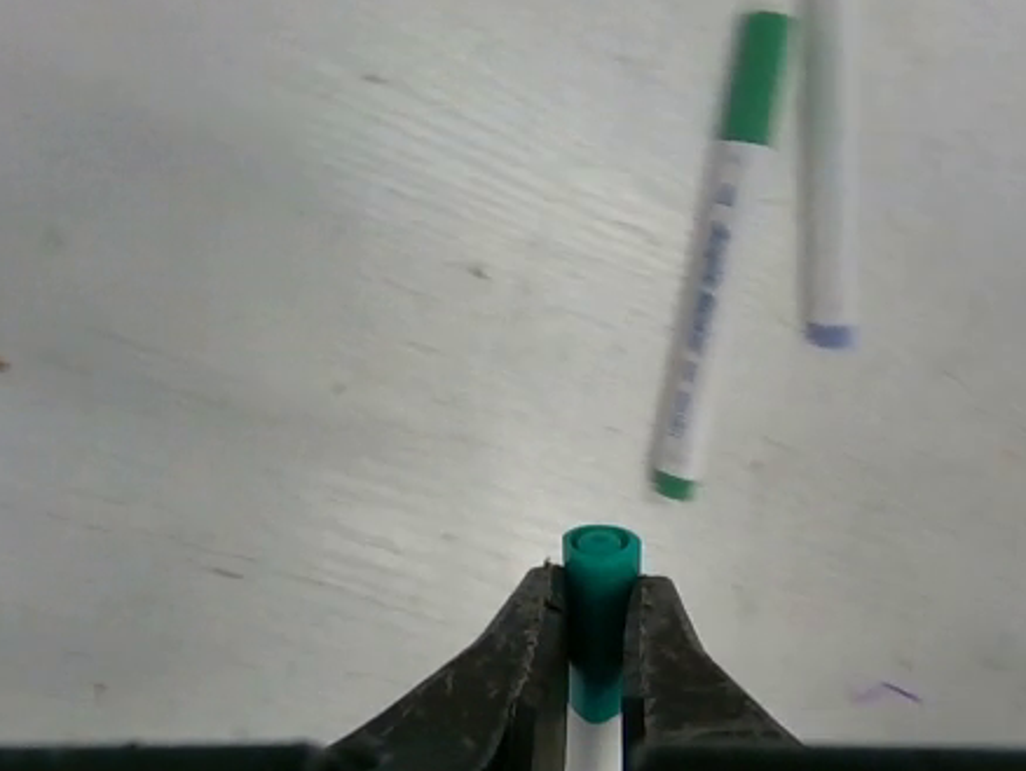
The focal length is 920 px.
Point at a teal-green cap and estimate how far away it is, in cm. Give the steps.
Pixel: (757, 71)
Edge pixels: (745, 140), (767, 13)
Size in pixels = √((767 - 745)² + (140 - 13)²) = 129 px
True size ≈ 3.0 cm
Distance = focal length × true size / size in pixels = 920 × 3.0 / 129 = 21.4 cm
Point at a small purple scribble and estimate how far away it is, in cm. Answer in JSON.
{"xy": [877, 692], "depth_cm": 30.5}
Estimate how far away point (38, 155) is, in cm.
18.5
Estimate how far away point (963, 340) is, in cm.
27.5
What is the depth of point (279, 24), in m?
0.192
